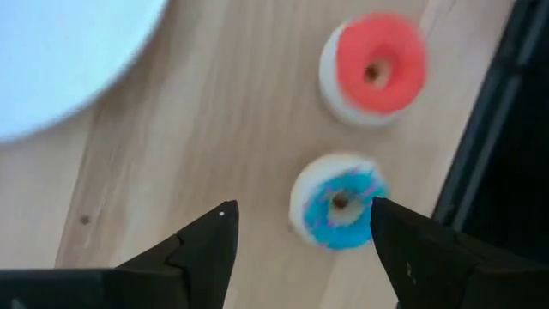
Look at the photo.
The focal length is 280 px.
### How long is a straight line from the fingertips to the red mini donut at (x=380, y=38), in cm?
8.3 cm

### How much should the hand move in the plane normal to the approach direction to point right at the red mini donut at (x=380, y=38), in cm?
3.7 cm right, 6.3 cm up

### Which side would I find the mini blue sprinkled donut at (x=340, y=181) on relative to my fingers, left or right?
right

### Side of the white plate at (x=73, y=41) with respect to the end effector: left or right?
left

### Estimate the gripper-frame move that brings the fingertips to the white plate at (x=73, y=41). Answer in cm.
10.1 cm left, 6.2 cm up, 3.6 cm forward

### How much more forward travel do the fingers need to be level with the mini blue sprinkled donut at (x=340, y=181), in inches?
1.1 in

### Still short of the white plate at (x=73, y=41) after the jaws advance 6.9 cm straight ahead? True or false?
false

